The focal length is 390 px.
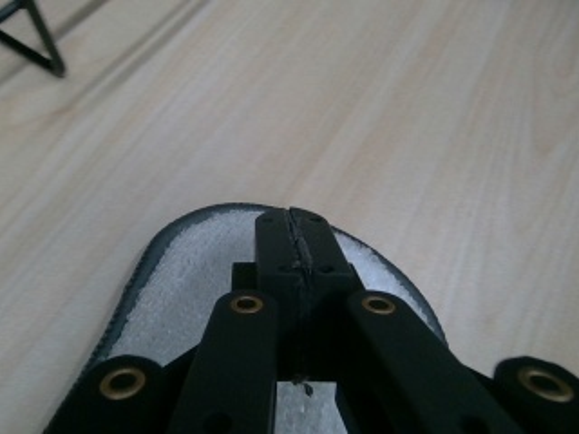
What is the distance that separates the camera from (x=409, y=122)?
0.173 m

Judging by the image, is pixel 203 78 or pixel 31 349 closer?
pixel 31 349

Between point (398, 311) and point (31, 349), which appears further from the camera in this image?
point (31, 349)

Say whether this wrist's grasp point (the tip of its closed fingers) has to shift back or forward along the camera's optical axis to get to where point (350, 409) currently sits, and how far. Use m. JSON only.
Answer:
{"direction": "back", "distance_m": 0.040}

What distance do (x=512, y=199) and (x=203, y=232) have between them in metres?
0.128

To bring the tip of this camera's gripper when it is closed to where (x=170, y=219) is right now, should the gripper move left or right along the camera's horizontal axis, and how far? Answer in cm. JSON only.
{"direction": "left", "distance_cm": 4.0}

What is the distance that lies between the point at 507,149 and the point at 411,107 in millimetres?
45

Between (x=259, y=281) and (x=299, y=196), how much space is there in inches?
2.83

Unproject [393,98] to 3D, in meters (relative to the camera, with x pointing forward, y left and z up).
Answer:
(0.177, -0.045, 0.052)

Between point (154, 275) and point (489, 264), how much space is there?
12.1 centimetres

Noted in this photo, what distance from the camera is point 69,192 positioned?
0.129 metres

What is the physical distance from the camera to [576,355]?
146 mm

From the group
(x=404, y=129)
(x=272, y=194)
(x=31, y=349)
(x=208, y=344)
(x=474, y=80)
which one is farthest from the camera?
(x=474, y=80)

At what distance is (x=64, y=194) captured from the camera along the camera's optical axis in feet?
0.422

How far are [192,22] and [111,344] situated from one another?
5.54 inches

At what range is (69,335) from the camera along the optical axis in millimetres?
112

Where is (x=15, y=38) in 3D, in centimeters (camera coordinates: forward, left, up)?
(14.6, 10.9, 7.1)

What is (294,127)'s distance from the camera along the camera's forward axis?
16.0cm

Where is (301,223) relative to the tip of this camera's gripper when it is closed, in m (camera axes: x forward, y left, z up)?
(-0.012, -0.004, 0.006)

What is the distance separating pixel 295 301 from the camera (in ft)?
0.263

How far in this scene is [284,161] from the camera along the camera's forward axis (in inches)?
6.00

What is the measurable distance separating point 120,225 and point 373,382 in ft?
0.326

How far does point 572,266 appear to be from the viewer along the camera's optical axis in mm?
160

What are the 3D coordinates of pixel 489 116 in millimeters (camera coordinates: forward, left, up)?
(184, -89, 45)

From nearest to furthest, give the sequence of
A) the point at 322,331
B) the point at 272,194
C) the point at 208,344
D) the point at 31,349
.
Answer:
the point at 208,344 → the point at 322,331 → the point at 31,349 → the point at 272,194

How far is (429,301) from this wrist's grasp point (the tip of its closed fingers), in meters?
0.061

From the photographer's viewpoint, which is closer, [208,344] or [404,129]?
[208,344]
